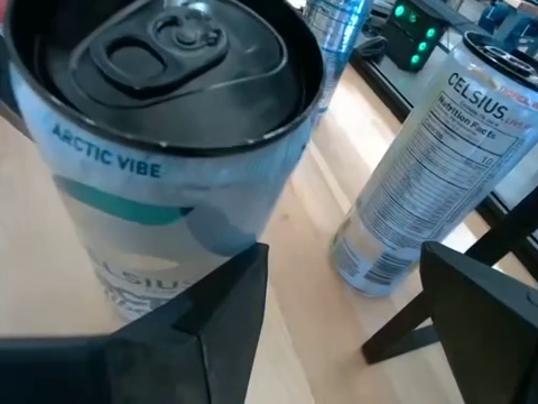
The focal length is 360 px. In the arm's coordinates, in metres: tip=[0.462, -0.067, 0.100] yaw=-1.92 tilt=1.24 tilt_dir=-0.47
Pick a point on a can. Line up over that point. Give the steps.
Can: pixel (168, 125)
Spot straight below the gripper: (250, 399)
Error right in the picture: about -0.049 m
Error up in the picture: about -0.007 m, ignoring height (the point only appears above the landing spot because of the viewpoint)
Picture right, in the arm's axes = (cos(yaw), sin(yaw)) = (cos(-1.92), sin(-1.92)) = (-0.342, -0.940)
Picture up, in the arm's axes = (-sin(yaw), cos(yaw)) = (0.940, -0.342)
Move = error right * picture right + error up * picture up = -0.049 * (-0.342, -0.940) + (-0.007) * (0.940, -0.342) = (0.010, 0.048) m
Target = tip + move = (0.462, -0.067) + (0.010, 0.048) = (0.472, -0.019) m
Distance to move = sqrt(0.010^2 + 0.048^2) = 0.049 m
Lined up to begin with (within 0.02 m)? 0.049 >= 0.02, so no
